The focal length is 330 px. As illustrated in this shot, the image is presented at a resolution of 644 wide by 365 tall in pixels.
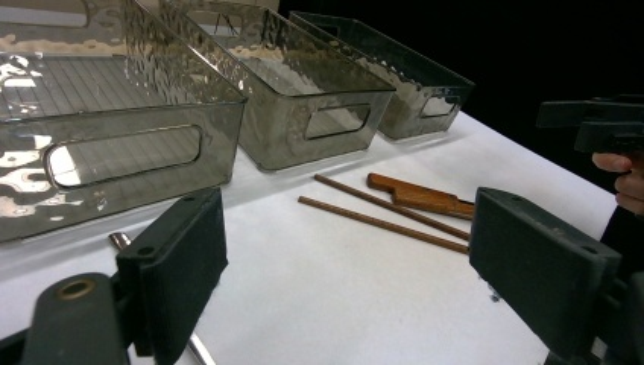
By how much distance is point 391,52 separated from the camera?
55.9 cm

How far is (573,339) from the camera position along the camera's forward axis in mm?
70

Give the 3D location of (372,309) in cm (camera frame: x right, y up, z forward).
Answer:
(3.3, -8.3, 21.6)

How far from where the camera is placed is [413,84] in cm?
37.8

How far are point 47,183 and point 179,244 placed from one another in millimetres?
156

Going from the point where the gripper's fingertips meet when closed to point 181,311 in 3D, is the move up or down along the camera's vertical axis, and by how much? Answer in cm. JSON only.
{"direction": "down", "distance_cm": 2.0}

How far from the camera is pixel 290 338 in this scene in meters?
0.185

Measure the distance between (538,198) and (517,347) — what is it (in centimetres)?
25.5

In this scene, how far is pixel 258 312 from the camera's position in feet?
0.628

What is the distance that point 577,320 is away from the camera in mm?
69

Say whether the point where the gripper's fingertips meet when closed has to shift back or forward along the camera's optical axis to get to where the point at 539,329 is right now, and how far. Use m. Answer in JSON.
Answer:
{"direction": "back", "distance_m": 0.036}

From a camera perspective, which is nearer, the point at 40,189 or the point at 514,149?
the point at 40,189

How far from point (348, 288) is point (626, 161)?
26.5cm

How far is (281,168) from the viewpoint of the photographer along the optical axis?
30.4 cm

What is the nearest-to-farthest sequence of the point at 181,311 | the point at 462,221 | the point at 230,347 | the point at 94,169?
the point at 181,311 → the point at 230,347 → the point at 94,169 → the point at 462,221

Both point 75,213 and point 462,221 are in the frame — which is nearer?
point 75,213

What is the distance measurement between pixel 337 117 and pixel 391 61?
0.236 m

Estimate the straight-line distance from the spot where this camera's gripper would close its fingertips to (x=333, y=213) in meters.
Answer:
0.168

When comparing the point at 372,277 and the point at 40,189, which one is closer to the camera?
the point at 40,189

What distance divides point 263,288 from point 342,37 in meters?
0.520

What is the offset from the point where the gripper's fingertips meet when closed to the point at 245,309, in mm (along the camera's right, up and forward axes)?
(-54, -66, 77)

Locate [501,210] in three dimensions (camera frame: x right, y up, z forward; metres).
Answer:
(0.048, -0.007, 0.087)

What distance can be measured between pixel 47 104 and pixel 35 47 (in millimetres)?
106

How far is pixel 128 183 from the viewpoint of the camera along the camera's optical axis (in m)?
0.206

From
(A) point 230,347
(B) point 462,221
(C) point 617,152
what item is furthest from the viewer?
(B) point 462,221

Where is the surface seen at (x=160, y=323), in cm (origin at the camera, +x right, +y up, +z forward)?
(-3.2, -2.8, 6.4)

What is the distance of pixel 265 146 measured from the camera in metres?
0.282
